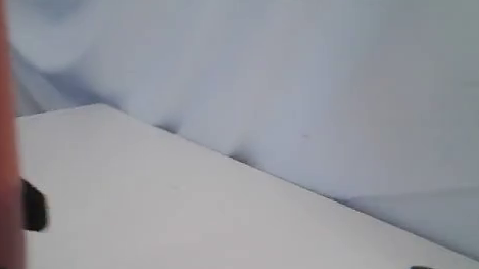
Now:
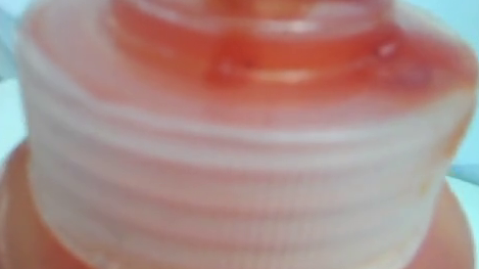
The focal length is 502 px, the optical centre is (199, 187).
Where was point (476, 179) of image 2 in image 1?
[359, 207]
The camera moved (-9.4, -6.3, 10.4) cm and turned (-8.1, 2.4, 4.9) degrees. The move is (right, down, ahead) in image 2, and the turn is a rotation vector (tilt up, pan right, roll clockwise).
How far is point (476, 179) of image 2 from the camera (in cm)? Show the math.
Match in image 1: (359, 207)
Lens distortion: small
With the camera's turn undone = (359, 207) rotated by (8.1, -2.4, -4.9) degrees = (335, 123)
Shift in x = 335 - 476 = -141 px
Pixels from centre = 335 - 199 = 136 px
Depth = (focal length * move right - pixels from centre * move ahead) / shift = (502 * (-9.4) - 136 * 10.4) / (-141) = (-4718.8 - 1414.4) / (-141) = -6133.2 / (-141) = 43.5 cm
